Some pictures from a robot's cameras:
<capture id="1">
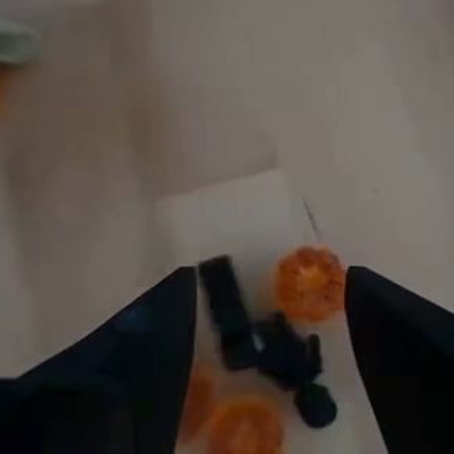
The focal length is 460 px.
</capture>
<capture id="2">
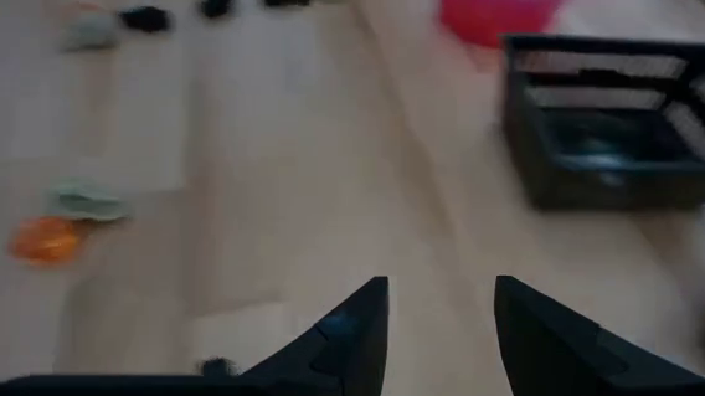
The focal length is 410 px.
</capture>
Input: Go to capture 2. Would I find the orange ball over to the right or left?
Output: left
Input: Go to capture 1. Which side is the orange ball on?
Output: right
